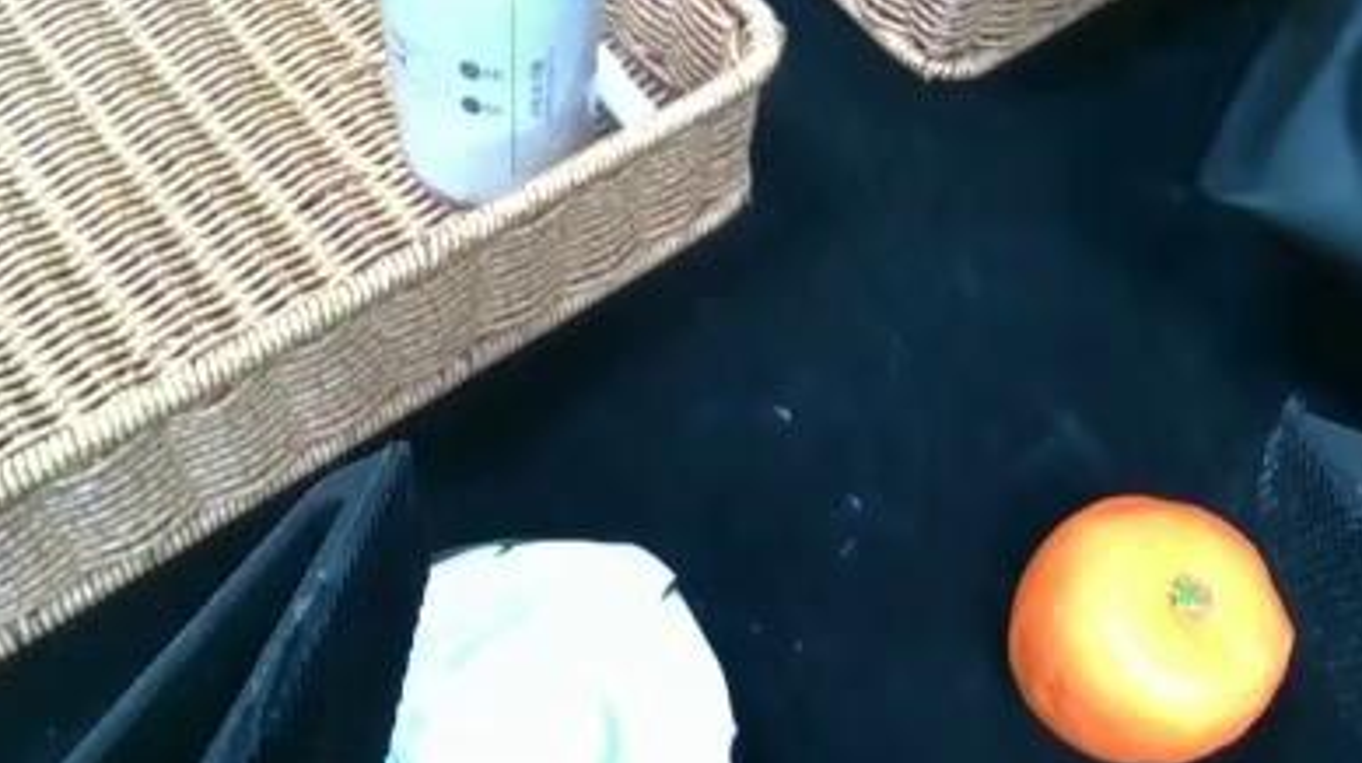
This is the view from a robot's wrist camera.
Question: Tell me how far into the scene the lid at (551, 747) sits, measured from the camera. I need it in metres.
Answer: About 0.281 metres.

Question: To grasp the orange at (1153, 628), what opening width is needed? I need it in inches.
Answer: About 2.8 inches.

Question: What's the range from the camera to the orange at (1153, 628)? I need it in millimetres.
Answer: About 295 millimetres.

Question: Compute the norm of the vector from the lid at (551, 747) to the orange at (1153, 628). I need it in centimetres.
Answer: About 15.8 centimetres.

